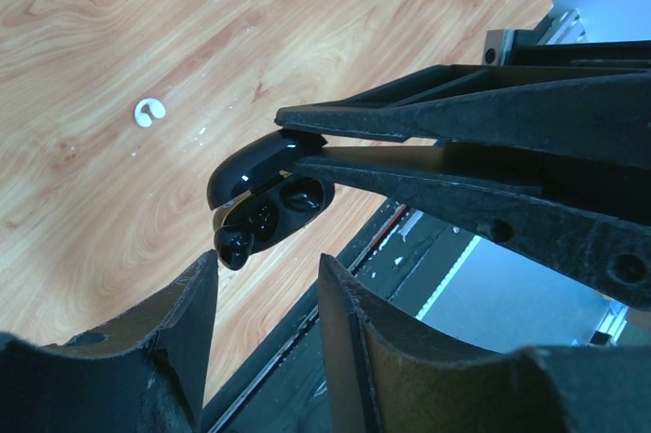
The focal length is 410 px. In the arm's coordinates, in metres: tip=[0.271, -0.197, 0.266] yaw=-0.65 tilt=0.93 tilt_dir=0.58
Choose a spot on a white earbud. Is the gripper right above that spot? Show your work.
White earbud: pixel (144, 121)
Where the gripper would land: (253, 255)
Gap right in the image ~ -0.012 m
Gap up in the image ~ 0.092 m
Image right, in the arm's axes = (cos(yaw), sin(yaw)) = (cos(-0.65), sin(-0.65)) = (0.796, -0.605)
Image up, in the arm's axes = (-sin(yaw), cos(yaw)) = (0.605, 0.796)
Move = gap right * image right + gap up * image up = -0.012 * (0.796, -0.605) + 0.092 * (0.605, 0.796) = (0.046, 0.080) m
New position = tip + move = (0.271, -0.197) + (0.046, 0.080) = (0.317, -0.117) m
Length of the move = sqrt(0.046**2 + 0.080**2) = 0.092 m
Lined up (within 0.02 m)? 0.092 >= 0.02, so no
